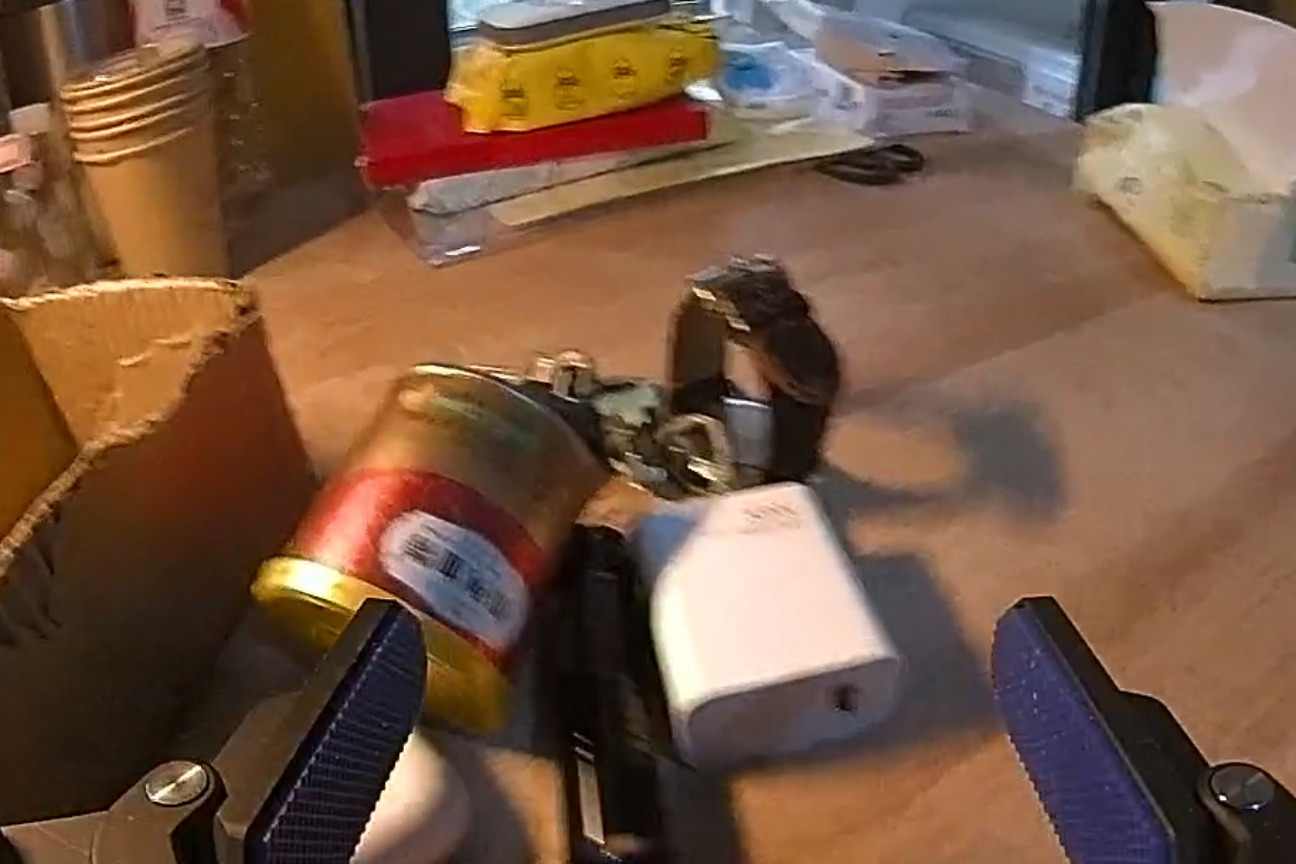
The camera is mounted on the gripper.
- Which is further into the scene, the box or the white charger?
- the box
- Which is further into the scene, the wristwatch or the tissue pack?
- the tissue pack
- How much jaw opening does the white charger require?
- 4.5 centimeters
